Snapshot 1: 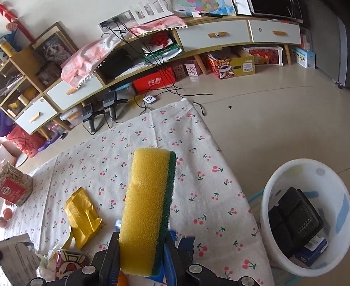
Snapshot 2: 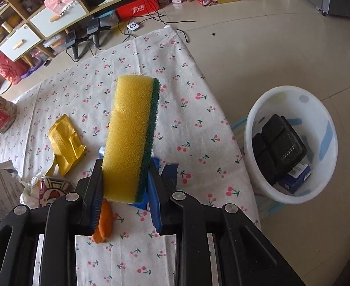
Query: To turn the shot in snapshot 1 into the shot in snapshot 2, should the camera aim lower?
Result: yes
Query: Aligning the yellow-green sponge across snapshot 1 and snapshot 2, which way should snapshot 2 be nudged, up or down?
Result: down
